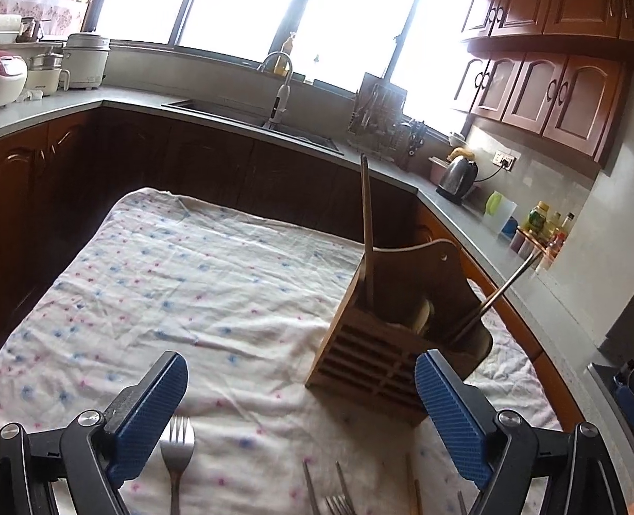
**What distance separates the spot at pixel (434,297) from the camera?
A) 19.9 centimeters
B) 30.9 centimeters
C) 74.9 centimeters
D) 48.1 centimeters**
B) 30.9 centimeters

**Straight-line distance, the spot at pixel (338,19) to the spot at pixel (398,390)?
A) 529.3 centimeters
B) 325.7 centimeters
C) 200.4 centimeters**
C) 200.4 centimeters

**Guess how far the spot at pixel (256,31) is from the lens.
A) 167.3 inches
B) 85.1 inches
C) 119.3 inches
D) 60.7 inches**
D) 60.7 inches

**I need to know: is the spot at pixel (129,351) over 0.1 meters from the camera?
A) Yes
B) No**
A) Yes

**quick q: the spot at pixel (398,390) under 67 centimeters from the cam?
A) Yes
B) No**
A) Yes

